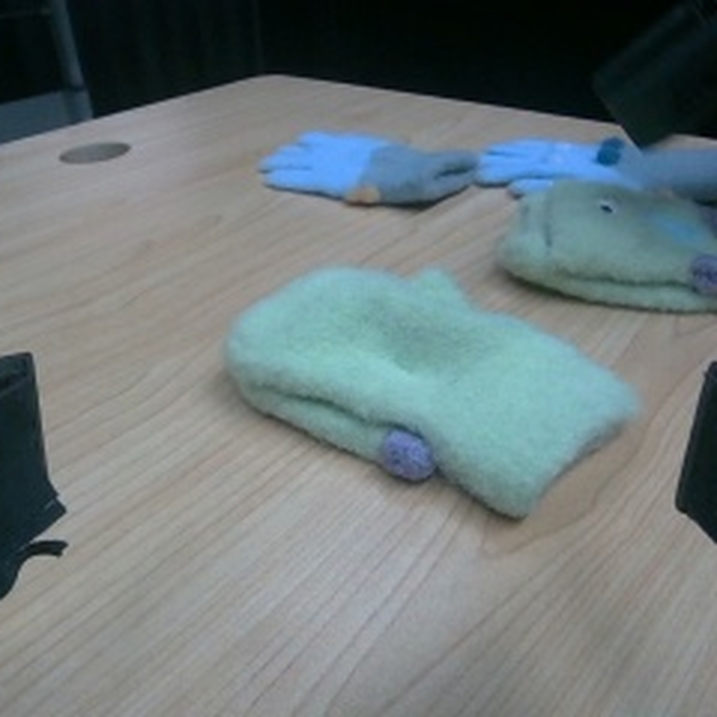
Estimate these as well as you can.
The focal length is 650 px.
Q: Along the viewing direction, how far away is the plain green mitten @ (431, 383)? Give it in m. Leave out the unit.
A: 0.187
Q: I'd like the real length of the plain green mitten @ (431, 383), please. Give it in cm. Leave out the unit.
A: 10.7
